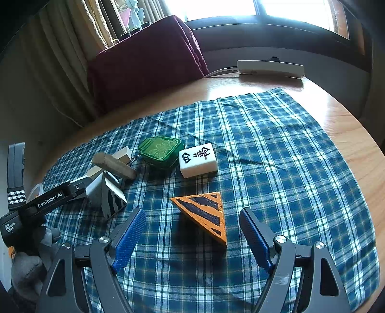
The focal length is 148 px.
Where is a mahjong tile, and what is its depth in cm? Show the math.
Pixel: (198, 160)
Endpoints: (179, 165), (215, 156)
Apparent size = √((215 - 179)² + (165 - 156)²) = 37 px
Actual size ≈ 3.9 cm
Depth = focal length · actual size / apparent size = 148 · 3.9 / 37 = 15.6 cm
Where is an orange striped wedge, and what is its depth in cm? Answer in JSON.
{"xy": [204, 214], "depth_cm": 10.6}
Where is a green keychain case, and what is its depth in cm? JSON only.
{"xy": [161, 151], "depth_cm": 17.5}
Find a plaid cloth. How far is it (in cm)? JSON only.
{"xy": [276, 156], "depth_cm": 15.1}
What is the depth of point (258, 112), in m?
0.21
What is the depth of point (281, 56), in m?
0.42
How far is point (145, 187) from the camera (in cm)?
17.4
